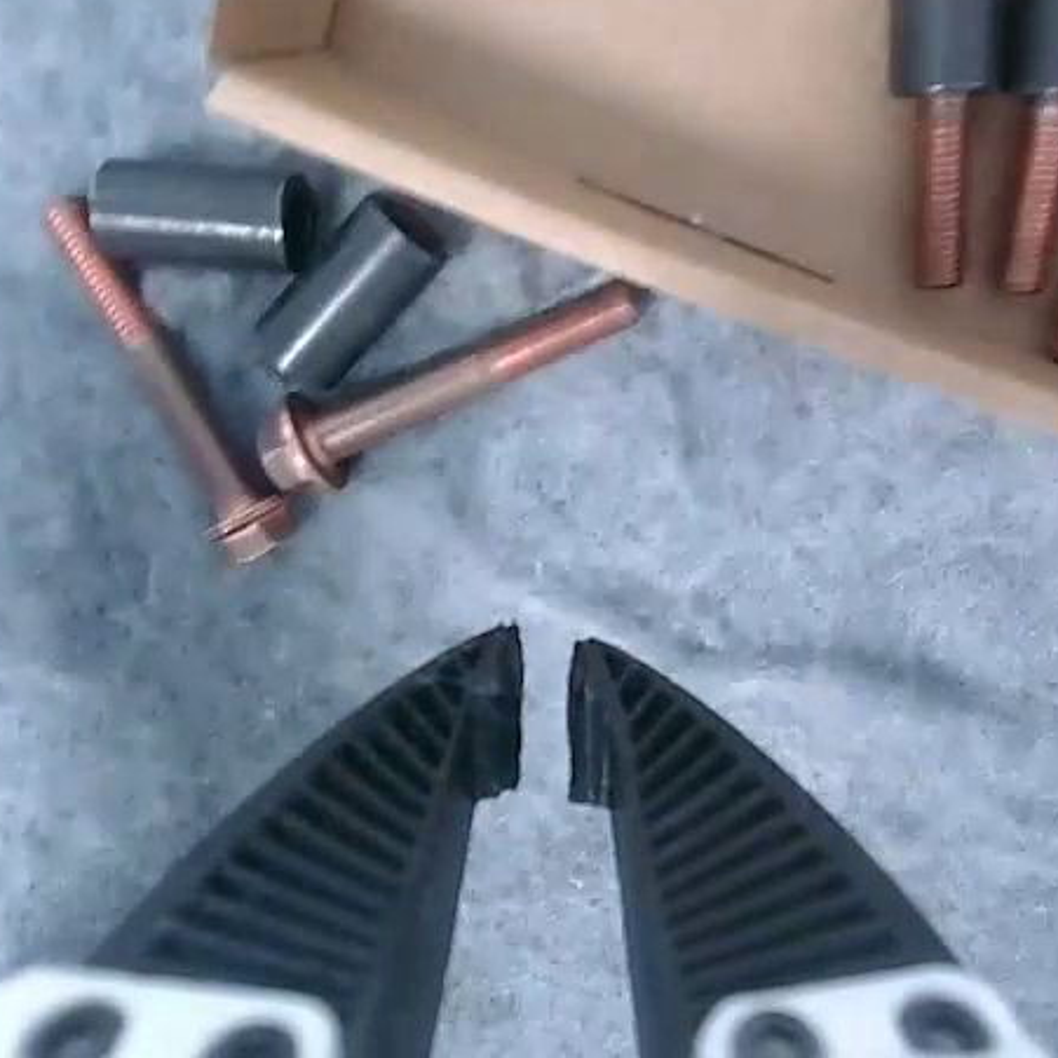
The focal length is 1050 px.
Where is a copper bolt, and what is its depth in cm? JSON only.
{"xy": [252, 524], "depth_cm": 21.1}
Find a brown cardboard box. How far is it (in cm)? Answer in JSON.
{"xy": [658, 106], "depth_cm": 19.7}
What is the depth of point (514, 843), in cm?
23.5
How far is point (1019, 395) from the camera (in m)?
0.157
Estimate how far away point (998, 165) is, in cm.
18.8
